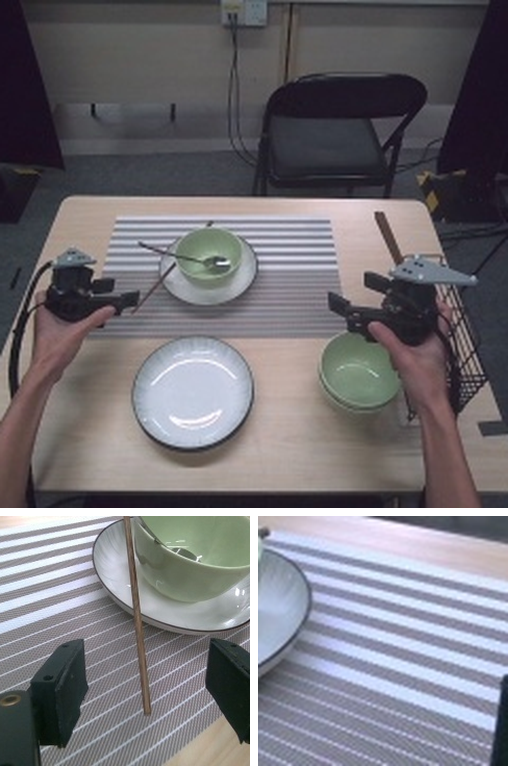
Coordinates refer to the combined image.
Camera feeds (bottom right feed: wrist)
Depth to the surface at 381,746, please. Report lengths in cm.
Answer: Around 31.8 centimetres.
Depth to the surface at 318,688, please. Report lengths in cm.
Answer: The depth is 35.2 centimetres.
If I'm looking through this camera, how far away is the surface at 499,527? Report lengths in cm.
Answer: 184.5 centimetres.
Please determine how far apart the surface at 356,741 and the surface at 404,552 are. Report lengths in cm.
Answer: Estimated: 20.9 centimetres.
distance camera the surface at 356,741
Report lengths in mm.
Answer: Its depth is about 320 millimetres.
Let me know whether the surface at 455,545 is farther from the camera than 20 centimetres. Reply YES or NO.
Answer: YES
